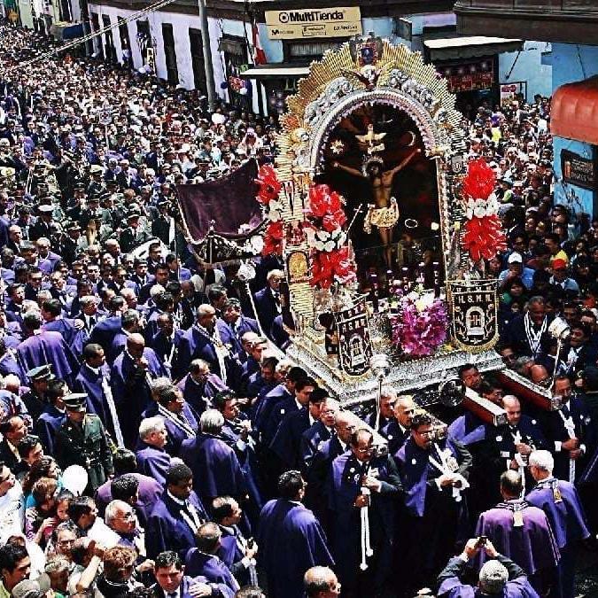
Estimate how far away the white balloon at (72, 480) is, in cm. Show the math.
Opposite edges: (74, 464), (74, 495)
Real size ≈ 23.7 cm
Apparent size = 495 - 464 = 31 px
Focal length ≈ 1010 px
Depth = focal length × real size / apparent size = 1010 × 23.7 / 31 = 772.2 cm
